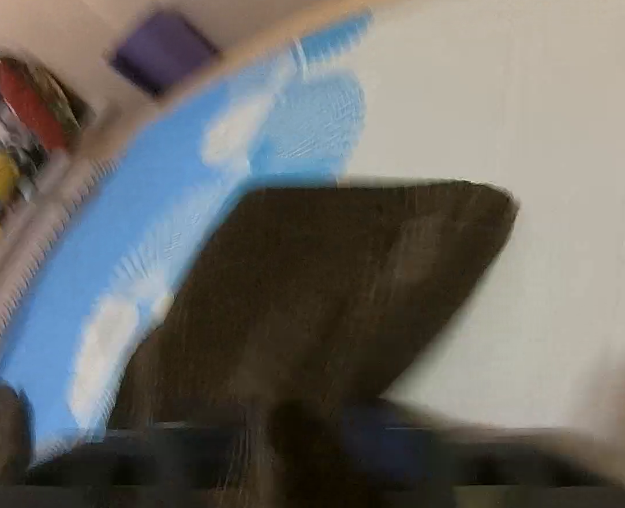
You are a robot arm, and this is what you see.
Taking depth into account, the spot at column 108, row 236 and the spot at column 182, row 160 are 15.5 cm apart.
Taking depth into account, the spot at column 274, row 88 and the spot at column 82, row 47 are 103.2 cm apart.
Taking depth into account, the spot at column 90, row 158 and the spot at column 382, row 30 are 106.8 cm apart.
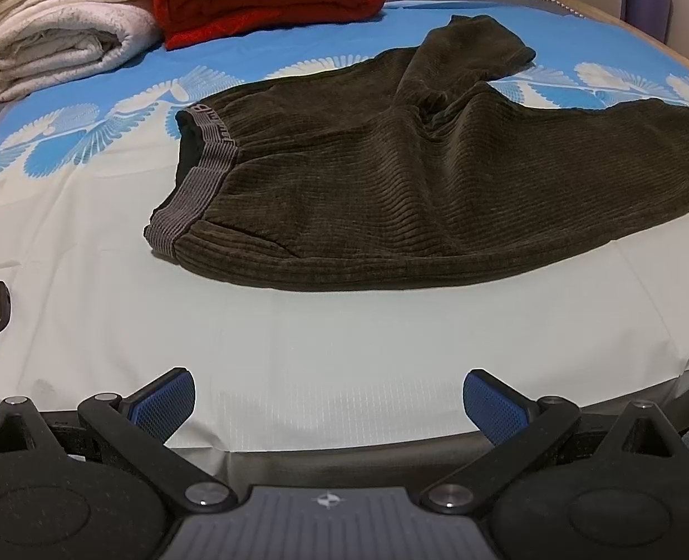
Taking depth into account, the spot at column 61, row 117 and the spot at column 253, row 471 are 81.8 cm apart.
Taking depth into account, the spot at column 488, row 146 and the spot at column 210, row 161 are 31.0 cm apart.
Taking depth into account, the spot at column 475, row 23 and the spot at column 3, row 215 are 96.5 cm apart.
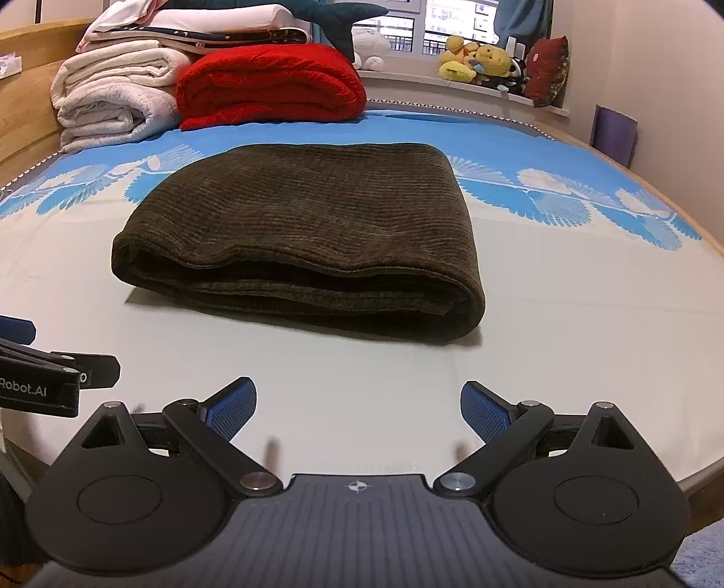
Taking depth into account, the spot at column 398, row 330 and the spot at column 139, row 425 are 20.8 cm apart.
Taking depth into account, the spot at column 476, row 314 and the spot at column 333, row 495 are 20.0 cm apart.
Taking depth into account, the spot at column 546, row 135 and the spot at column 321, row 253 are 138.1 cm apart.
